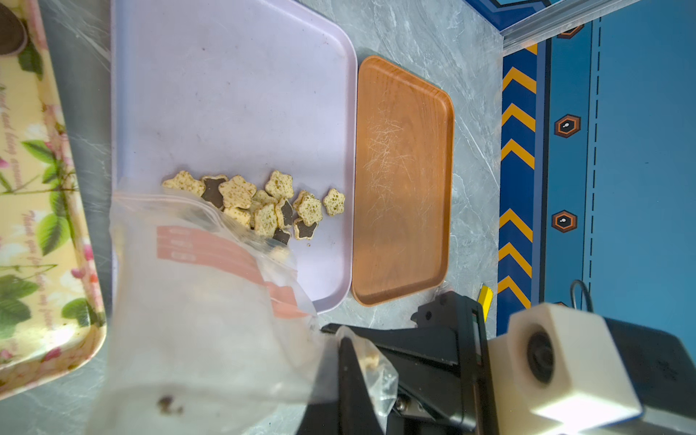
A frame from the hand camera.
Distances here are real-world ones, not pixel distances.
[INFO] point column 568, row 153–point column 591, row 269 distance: 0.238 m
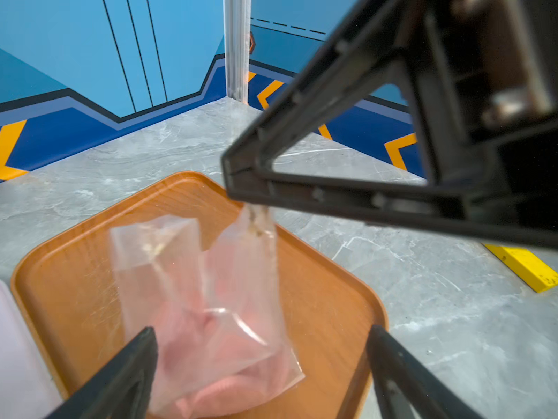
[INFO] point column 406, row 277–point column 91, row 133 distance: 0.519 m
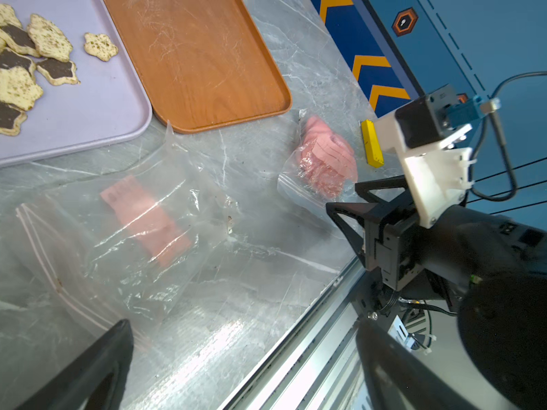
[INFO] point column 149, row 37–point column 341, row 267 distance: 0.375 m
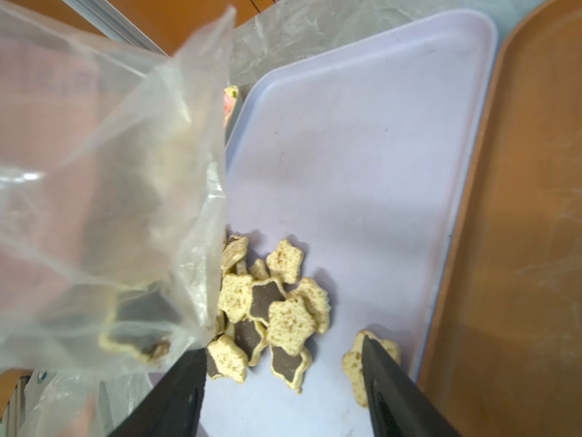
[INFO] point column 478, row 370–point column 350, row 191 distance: 0.105 m
